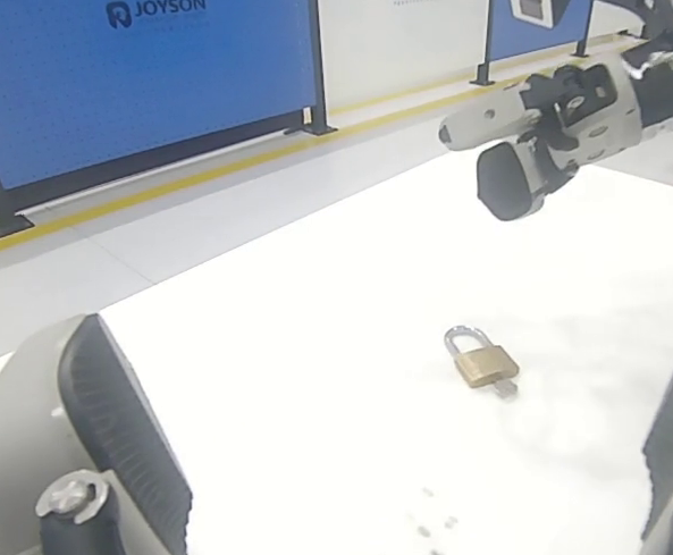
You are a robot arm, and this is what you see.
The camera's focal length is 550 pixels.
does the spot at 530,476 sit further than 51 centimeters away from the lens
No
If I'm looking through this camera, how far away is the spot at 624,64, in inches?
Approx. 11.7 inches
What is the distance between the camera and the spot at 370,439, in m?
Approx. 0.378 meters
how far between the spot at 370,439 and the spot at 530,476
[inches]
Approx. 4.5 inches
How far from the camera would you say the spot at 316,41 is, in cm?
Approx. 264.9 centimeters
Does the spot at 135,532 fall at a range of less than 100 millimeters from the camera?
Yes
